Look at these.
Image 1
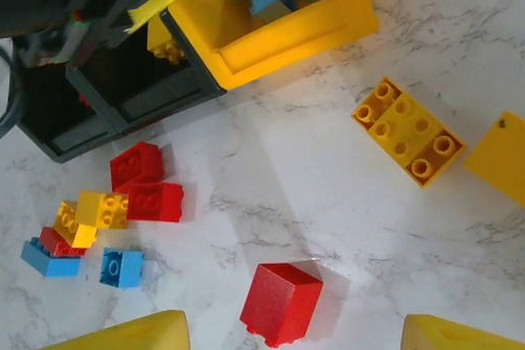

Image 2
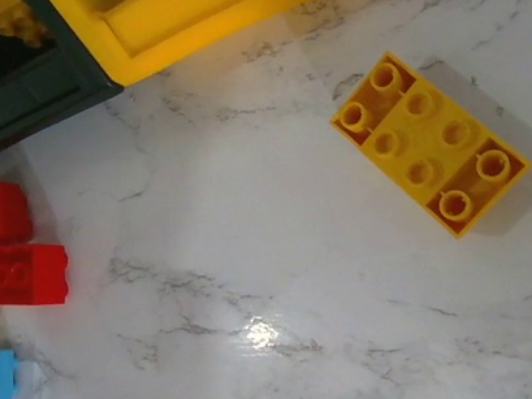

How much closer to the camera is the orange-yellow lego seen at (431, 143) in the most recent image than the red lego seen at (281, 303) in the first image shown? 68 mm
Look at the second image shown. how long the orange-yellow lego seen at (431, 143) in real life 62 mm
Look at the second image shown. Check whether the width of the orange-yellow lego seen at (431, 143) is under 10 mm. no
